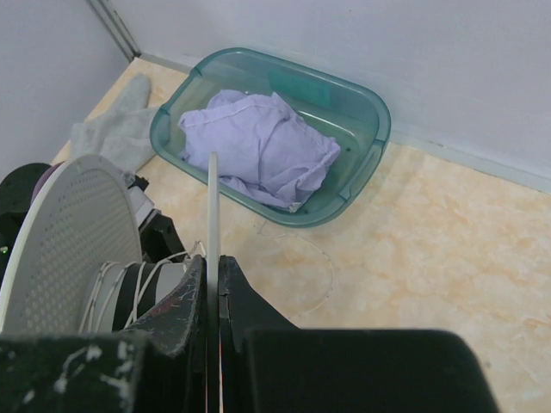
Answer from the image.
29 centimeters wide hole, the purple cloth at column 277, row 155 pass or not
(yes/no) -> yes
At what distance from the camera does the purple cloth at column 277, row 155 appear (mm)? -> about 561 millimeters
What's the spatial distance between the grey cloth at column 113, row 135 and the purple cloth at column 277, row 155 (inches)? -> about 14.8 inches
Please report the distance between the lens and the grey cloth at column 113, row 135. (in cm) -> about 76.1 centimeters
